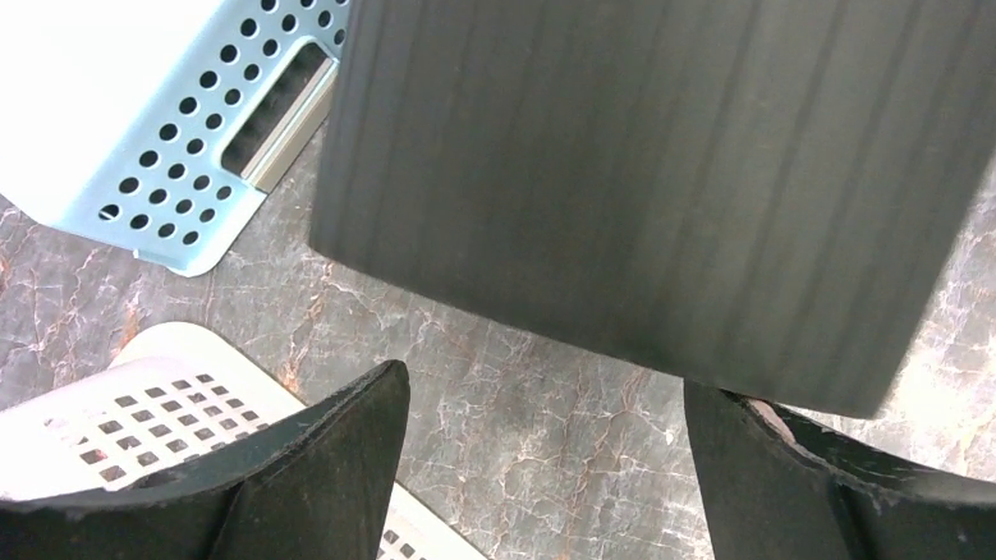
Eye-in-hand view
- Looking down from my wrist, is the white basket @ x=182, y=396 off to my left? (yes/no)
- yes
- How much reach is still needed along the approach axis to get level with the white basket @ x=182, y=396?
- around 5.2 centimetres
